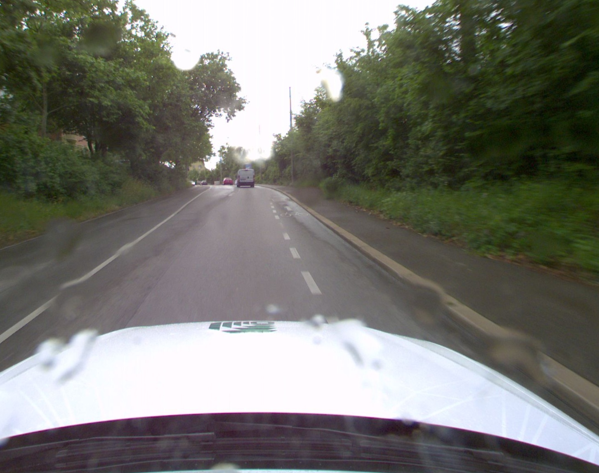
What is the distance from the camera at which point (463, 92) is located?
8048 mm

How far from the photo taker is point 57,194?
14.2 meters

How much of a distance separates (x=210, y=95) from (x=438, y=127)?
3275cm

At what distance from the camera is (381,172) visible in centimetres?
1456

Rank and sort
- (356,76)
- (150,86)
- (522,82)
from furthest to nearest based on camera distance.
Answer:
(150,86)
(356,76)
(522,82)

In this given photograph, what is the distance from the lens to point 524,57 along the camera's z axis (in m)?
6.42

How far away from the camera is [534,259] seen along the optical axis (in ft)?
20.3

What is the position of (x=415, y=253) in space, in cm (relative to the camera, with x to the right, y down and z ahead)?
(183, 22, 708)

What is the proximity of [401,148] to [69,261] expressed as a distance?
9.83 meters

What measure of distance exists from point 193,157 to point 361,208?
178ft

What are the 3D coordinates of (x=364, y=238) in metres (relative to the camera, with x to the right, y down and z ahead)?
(1.27, -0.01, 8.73)

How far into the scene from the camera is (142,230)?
36.5 ft

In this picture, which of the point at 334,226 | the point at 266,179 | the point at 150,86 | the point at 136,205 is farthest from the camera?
the point at 266,179

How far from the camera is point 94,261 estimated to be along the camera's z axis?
23.5 feet

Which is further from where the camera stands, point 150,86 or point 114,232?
point 150,86

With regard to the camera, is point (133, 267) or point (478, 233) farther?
point (478, 233)

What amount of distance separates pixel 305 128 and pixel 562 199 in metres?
22.8

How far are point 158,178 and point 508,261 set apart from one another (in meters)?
28.2

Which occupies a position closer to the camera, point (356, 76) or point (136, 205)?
point (356, 76)

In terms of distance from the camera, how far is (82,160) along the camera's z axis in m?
18.0

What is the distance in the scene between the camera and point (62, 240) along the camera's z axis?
33.8ft

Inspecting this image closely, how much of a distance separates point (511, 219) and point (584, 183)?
1.05 metres

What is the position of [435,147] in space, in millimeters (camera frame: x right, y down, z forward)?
(3208, -2196, 10142)
